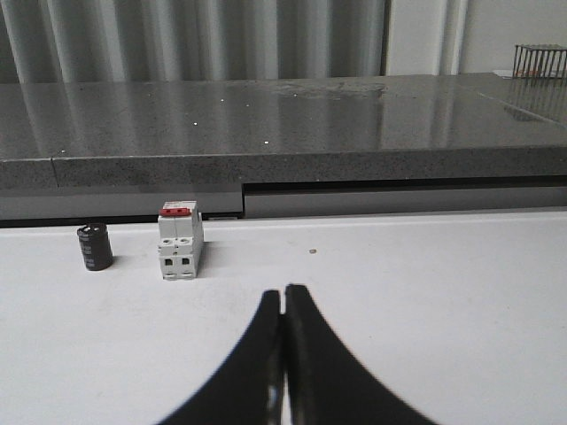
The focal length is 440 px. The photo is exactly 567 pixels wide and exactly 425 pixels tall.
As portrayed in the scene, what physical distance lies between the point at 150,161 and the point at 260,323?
0.474 metres

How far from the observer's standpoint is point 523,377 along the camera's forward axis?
33.9cm

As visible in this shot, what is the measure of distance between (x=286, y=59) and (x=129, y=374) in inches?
34.79

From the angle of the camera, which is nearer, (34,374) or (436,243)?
(34,374)

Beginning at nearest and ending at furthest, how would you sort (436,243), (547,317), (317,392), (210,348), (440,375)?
1. (317,392)
2. (440,375)
3. (210,348)
4. (547,317)
5. (436,243)

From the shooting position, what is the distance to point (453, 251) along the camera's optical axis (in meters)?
0.508

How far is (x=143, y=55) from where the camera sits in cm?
107.5

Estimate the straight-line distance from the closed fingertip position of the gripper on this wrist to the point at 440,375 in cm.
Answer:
27.5

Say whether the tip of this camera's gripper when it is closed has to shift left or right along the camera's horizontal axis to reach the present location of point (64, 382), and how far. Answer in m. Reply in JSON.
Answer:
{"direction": "left", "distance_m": 0.171}

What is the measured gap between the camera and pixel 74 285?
461 mm

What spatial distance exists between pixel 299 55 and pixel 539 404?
928 mm

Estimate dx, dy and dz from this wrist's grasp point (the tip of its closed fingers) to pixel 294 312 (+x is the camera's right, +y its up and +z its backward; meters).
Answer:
(0.000, 0.007, 0.019)

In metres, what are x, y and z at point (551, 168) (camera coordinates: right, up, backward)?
(0.342, 0.042, -0.556)

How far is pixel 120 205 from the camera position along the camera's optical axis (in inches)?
22.91

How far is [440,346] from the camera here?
37.0 centimetres

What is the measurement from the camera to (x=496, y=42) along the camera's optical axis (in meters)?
1.062

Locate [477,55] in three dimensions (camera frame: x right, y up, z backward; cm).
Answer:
(47.9, 35.8, -107.3)

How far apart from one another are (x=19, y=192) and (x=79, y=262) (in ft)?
0.514

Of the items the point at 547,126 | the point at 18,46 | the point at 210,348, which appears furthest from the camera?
the point at 18,46

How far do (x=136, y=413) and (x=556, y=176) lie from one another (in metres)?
0.594

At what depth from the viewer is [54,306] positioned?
42.9 cm

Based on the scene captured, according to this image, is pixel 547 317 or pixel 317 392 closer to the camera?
pixel 317 392

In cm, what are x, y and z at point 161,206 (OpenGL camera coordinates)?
(-15.8, -0.6, -58.1)

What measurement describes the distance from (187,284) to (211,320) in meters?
0.066

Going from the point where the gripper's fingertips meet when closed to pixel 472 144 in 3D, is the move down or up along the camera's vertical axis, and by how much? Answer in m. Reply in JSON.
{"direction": "up", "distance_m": 0.104}

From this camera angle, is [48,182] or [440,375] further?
[48,182]

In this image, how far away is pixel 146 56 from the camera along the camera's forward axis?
1.078 metres
